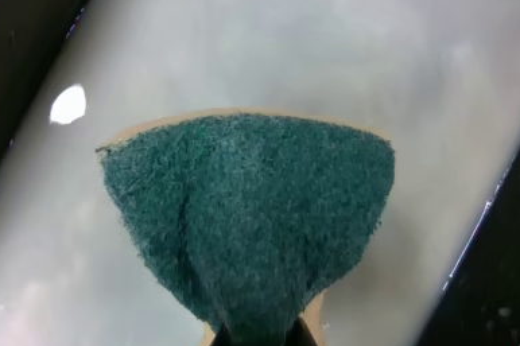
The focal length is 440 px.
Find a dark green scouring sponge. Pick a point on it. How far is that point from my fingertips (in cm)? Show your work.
Where the fingertips would meet: pixel (261, 341), depth ≈ 9.5 cm
Dark green scouring sponge: pixel (248, 191), depth ≈ 7.9 cm
Forward = object depth - fingertip depth = 7.9 - 9.5 = -1.6 cm
Right of the fingertips ≈ -0.2 cm
Down from the fingertips ≈ -3.3 cm
Distance = sqrt(forward^2 + right^2 + down^2) = sqrt((-1.6)^2 + (-0.2)^2 + (-3.3)^2) = 3.7 cm
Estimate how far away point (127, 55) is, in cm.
15.4
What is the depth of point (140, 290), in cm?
16.1
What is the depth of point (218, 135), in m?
0.081
